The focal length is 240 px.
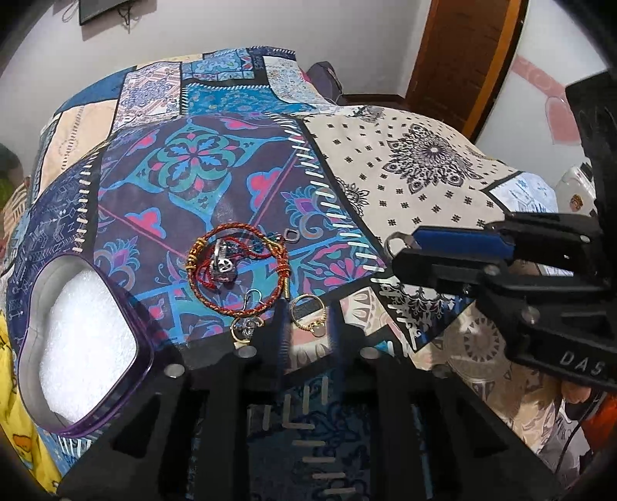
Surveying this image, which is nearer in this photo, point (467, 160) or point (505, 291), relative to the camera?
point (505, 291)

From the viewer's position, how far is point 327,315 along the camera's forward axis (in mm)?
125

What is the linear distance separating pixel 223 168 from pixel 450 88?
1924mm

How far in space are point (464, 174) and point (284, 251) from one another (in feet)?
0.549

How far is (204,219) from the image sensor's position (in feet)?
0.488

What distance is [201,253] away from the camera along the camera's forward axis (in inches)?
5.33

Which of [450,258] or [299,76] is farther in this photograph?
[299,76]

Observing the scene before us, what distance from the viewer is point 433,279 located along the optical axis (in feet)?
0.303

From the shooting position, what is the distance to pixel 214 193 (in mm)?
156

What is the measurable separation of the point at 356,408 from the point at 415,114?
323 mm

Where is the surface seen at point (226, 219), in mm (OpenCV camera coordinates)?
(-56, -20, 152)

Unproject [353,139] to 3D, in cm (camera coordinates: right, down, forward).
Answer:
(4.4, -11.1, 22.1)

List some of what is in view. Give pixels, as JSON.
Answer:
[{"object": "red bracelet", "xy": [239, 269]}, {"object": "gold ring", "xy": [307, 313]}]

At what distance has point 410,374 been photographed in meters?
0.065

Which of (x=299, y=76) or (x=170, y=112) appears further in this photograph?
(x=299, y=76)

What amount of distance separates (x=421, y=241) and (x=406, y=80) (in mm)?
2232

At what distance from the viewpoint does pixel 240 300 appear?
12.7 centimetres

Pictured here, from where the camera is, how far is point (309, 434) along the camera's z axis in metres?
0.084
